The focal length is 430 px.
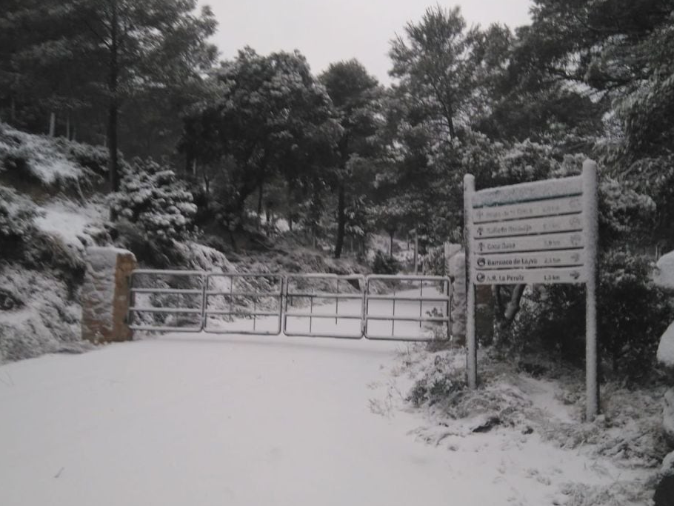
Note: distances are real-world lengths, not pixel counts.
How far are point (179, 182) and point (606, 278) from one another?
481 inches

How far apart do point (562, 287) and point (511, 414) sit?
2445 millimetres

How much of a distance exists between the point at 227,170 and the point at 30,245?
16480mm

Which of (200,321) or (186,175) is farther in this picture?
(186,175)

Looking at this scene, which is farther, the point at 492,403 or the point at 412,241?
the point at 412,241

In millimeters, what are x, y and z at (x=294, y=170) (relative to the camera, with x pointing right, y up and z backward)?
(-2024, 3953, -21014)

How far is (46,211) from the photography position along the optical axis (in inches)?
393

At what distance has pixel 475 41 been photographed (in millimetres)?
17659

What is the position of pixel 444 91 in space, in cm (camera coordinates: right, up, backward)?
(425, 637, -1729)

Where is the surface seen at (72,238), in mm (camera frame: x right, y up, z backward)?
(-5442, 295, -9136)

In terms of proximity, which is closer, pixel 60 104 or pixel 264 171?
pixel 60 104

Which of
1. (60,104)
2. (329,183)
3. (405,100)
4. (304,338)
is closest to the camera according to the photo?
(304,338)

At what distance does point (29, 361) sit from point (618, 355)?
302 inches

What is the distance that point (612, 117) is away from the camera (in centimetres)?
602

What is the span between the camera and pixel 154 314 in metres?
9.57

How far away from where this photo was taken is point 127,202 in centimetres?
1213

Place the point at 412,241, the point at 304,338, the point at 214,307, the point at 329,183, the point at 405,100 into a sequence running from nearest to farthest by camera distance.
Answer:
1. the point at 304,338
2. the point at 214,307
3. the point at 405,100
4. the point at 329,183
5. the point at 412,241

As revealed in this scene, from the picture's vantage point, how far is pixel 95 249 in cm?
775

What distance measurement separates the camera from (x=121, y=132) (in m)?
23.7

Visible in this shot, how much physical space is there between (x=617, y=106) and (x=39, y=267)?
959 cm

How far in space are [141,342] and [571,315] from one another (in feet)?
22.8

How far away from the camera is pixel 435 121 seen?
57.9ft

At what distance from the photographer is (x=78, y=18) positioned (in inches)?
509
